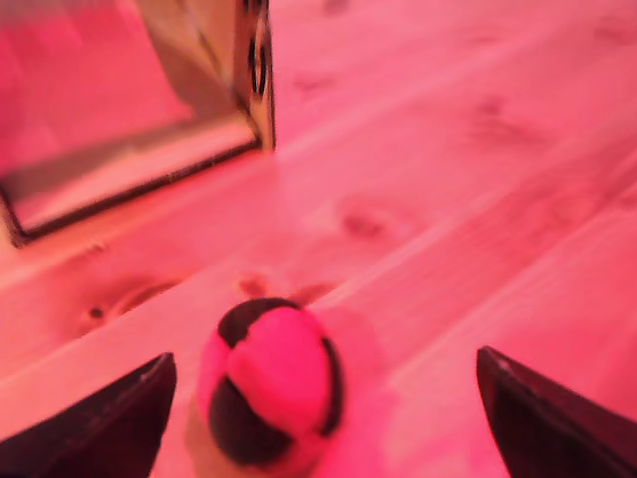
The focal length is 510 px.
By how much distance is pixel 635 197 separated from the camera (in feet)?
0.972

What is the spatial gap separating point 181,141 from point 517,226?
0.195 m

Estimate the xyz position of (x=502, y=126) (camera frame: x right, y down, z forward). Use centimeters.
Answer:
(12.0, -7.3, 34.4)

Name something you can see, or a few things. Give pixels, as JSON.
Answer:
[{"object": "cardboard dice tower", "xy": [96, 98]}]

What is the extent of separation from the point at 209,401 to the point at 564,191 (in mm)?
231

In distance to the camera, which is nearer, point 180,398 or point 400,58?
point 180,398

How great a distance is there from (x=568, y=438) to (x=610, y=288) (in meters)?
0.187

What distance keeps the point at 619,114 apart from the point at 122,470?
0.373m

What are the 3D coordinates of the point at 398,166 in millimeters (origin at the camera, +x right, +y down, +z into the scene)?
(48, -44, 314)

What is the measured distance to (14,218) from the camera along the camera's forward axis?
0.251 m

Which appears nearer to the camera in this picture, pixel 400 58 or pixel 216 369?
pixel 216 369

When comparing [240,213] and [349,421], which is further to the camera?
[240,213]

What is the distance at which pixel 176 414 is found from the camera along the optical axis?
0.670 feet

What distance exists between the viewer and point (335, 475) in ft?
0.617

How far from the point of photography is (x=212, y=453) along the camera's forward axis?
7.61 inches

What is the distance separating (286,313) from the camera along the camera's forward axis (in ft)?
0.608

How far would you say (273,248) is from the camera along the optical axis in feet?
0.880

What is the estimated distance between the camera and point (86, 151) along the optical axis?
27.9 centimetres
